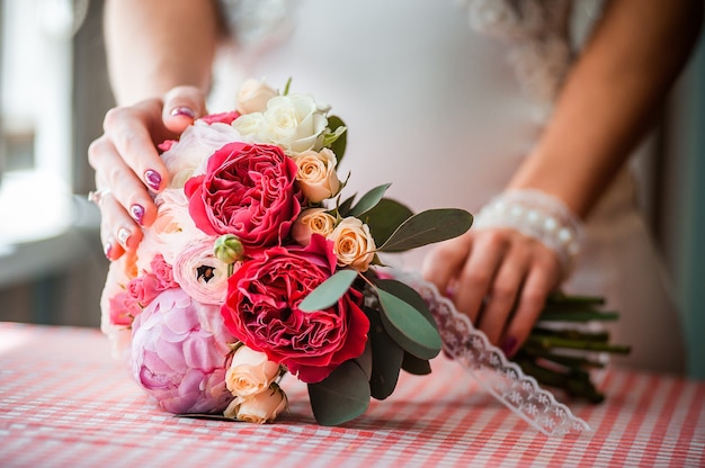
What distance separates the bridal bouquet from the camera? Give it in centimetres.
76.8 centimeters

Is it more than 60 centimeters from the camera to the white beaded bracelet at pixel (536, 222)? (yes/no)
yes

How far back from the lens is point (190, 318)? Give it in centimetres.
79.3 centimeters

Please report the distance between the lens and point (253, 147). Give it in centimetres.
79.4 centimeters

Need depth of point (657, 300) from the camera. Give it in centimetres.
132.3 centimeters

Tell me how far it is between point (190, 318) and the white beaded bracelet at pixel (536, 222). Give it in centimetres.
37.4 centimeters

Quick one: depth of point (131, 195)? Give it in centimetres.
83.0 centimeters

